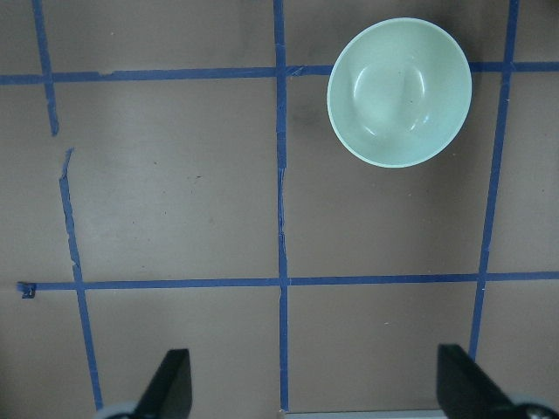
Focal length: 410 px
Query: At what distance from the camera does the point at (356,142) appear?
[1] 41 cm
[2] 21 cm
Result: 1
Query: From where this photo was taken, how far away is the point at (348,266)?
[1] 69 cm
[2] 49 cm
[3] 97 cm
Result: 2
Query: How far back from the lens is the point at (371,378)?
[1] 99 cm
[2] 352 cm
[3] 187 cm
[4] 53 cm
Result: 4
